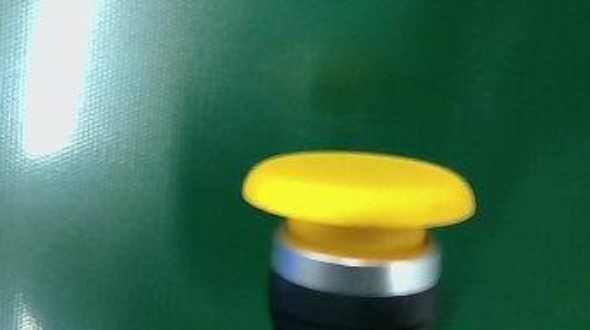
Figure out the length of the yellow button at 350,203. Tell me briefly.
Maybe 4.2 centimetres.
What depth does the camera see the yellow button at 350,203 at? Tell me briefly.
It's roughly 13.8 centimetres from the lens.
